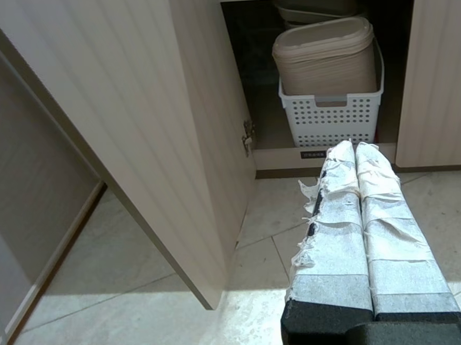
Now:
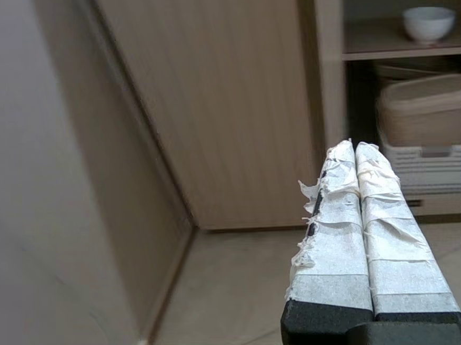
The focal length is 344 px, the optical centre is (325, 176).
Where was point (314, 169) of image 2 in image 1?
[206, 119]
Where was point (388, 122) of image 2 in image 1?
[281, 69]
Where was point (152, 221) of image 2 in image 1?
[42, 172]
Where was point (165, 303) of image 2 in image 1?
[66, 251]
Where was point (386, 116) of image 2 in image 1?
[278, 63]
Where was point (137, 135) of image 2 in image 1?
[11, 81]
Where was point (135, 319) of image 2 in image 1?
[22, 265]
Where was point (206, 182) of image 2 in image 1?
hidden
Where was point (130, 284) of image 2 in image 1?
[12, 233]
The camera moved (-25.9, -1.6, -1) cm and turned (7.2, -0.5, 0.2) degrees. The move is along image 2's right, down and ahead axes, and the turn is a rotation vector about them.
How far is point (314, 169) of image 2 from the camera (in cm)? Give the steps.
Same point in image 1: (206, 119)
Lens distortion: small
With the camera's turn undone = (206, 119) rotated by (-7.2, 0.5, -0.2) degrees = (211, 163)
Disparity in x = 211 - 314 = -103 px
Pixels from centre = 211 - 325 = -114 px
Depth = (focal length * move right - pixels from centre * move ahead) / disparity = (344 * (-25.9) - (-114) * (-1)) / (-103) = (-8909.6 - 114) / (-103) = -9023.6 / (-103) = 87.6 cm
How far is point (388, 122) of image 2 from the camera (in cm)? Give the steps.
Same point in image 1: (281, 69)
Lens distortion: small
With the camera's turn undone = (281, 69) rotated by (-7.2, 0.5, -0.2) degrees = (285, 115)
Disparity in x = 285 - 388 = -103 px
Pixels from centre = 285 - 325 = -40 px
Depth = (focal length * move right - pixels from centre * move ahead) / disparity = (344 * (-25.9) - (-40) * (-1)) / (-103) = (-8909.6 - 40) / (-103) = -8949.6 / (-103) = 86.9 cm
